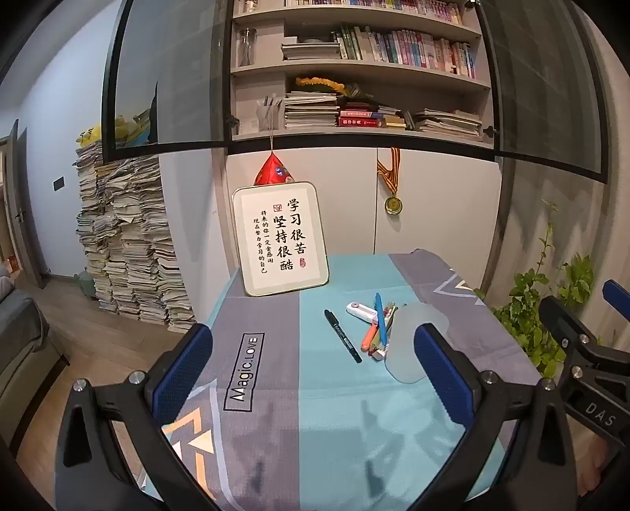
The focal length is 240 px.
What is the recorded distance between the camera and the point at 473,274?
889 mm

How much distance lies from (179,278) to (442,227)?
1131 mm

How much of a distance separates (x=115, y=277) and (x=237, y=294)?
43.04 inches

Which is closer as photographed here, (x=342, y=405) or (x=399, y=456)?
(x=399, y=456)

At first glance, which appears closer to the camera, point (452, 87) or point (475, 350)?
point (475, 350)

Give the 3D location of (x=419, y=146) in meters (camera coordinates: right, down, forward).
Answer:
(0.356, -0.383, 0.719)

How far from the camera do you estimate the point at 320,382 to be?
1.000 ft

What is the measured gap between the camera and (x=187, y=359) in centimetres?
8.0

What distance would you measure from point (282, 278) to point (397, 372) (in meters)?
0.31

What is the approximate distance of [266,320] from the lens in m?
0.43

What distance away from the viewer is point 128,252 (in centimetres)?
94.8

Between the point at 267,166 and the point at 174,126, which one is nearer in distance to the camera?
the point at 174,126

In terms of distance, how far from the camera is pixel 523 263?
729 mm

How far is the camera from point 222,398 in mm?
269

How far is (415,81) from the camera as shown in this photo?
74.6 centimetres

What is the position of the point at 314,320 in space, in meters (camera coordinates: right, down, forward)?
(-0.003, 0.117, 0.434)

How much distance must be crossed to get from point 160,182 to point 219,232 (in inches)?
14.10

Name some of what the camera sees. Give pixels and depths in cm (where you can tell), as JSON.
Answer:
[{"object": "cup", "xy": [410, 342]}, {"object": "medal", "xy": [394, 204], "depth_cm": 77.3}, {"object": "framed calligraphy sign", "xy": [282, 238], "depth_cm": 51.9}, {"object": "white correction tape", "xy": [360, 309], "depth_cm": 43.4}, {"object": "black marker", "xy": [343, 335], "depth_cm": 39.1}]
